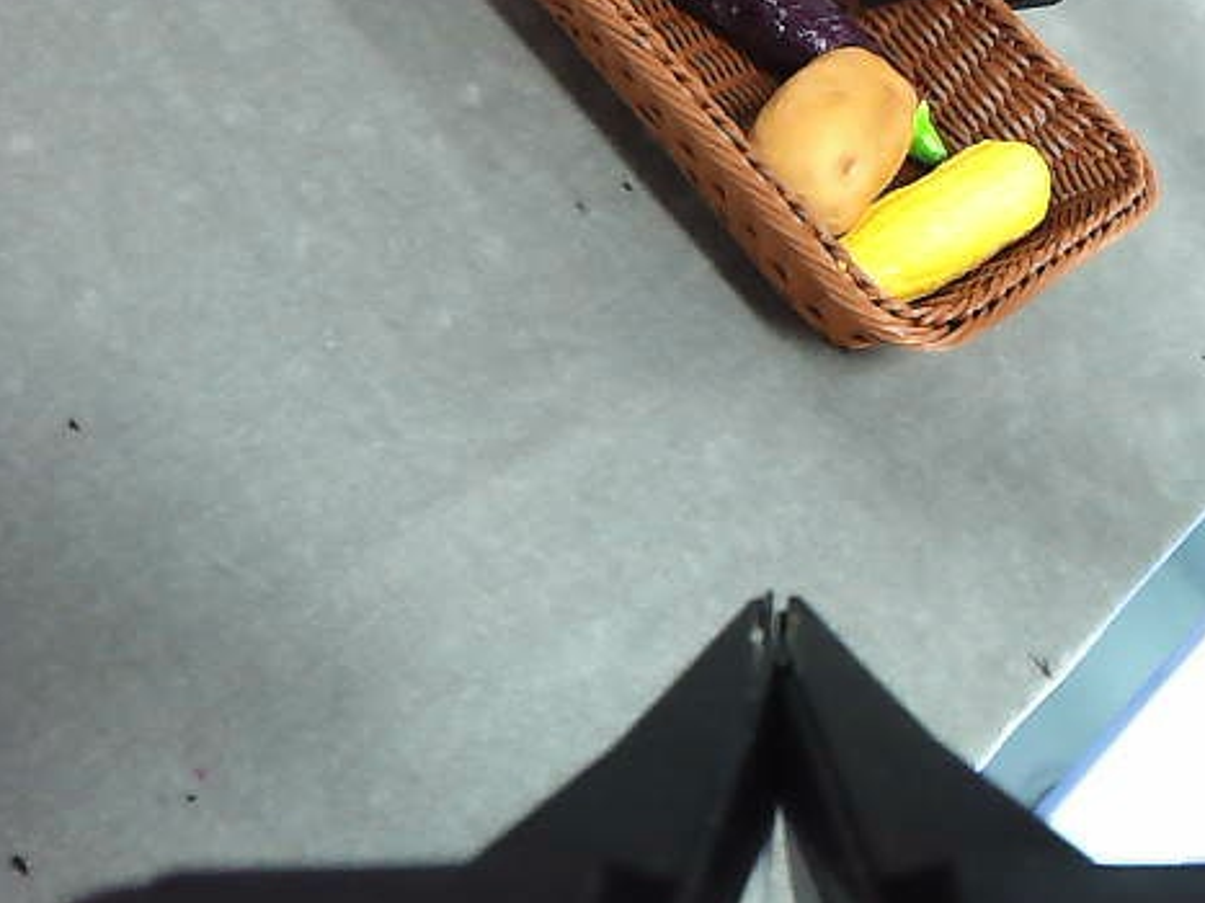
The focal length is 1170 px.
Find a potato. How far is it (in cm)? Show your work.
Location: (834, 132)
Opposite edges: (790, 79), (890, 179)
Size in pixels = √((890 - 790)² + (179 - 79)²) = 141 px
Actual size ≈ 5.6 cm
Depth = focal length × actual size / size in pixels = 1170 × 5.6 / 141 = 46.5 cm
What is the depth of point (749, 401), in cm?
44.0
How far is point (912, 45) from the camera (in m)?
0.55
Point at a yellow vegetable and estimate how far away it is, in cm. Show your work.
Location: (937, 228)
Opposite edges: (927, 173), (980, 262)
Size in pixels = √((980 - 927)² + (262 - 173)²) = 104 px
Actual size ≈ 4.2 cm
Depth = focal length × actual size / size in pixels = 1170 × 4.2 / 104 = 47.2 cm
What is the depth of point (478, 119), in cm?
45.8
